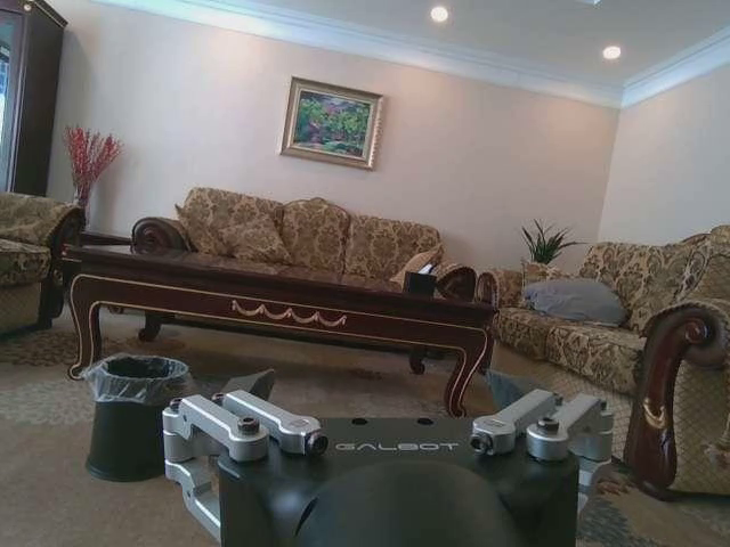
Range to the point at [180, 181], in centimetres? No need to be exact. 368 centimetres
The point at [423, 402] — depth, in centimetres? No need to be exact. 206 centimetres
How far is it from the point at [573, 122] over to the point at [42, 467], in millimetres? 4412 millimetres
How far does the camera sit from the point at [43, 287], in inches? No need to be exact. 87 inches
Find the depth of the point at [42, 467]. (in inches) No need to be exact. 43 inches
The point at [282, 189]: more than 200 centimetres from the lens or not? yes
